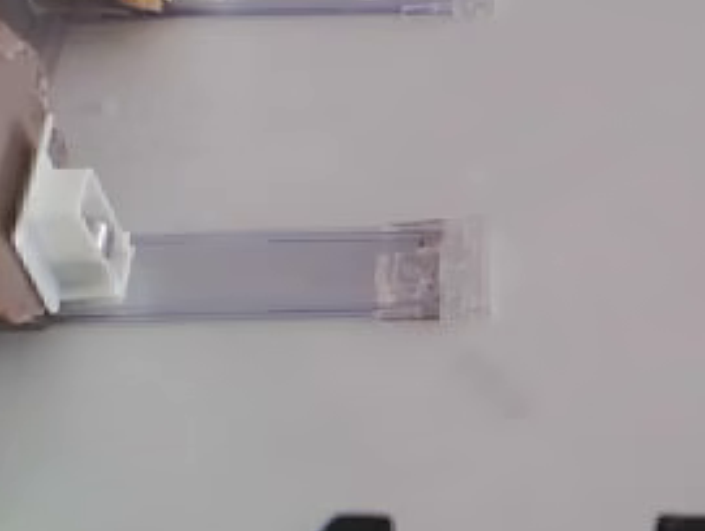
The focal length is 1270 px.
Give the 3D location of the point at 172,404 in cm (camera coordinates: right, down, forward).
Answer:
(-5.4, 4.2, 39.5)

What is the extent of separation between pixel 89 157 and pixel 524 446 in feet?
0.626

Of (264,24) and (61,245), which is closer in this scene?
(61,245)

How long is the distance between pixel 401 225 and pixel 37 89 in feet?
0.393

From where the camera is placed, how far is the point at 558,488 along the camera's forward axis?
1.184ft

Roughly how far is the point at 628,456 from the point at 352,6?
224 millimetres

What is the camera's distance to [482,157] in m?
0.446

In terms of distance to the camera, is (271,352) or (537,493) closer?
(537,493)

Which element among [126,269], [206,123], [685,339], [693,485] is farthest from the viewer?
[206,123]

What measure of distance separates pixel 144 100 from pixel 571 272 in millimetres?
172

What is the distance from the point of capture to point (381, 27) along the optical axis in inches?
19.48

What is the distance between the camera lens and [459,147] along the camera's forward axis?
45.1cm

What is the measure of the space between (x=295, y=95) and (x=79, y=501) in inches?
6.78

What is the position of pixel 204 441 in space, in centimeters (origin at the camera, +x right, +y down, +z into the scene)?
(-4.4, 5.2, 38.5)

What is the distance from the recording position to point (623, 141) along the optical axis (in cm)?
44.5

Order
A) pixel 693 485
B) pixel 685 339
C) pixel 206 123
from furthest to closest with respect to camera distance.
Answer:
pixel 206 123 → pixel 685 339 → pixel 693 485

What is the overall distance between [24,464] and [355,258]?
0.119 m

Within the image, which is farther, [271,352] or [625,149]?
[625,149]

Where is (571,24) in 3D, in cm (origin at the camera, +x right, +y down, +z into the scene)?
(8.4, -9.2, 48.7)

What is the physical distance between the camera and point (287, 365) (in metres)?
0.399

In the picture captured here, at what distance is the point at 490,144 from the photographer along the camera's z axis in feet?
1.477

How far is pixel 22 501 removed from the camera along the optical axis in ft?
1.244

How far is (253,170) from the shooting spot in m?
0.453
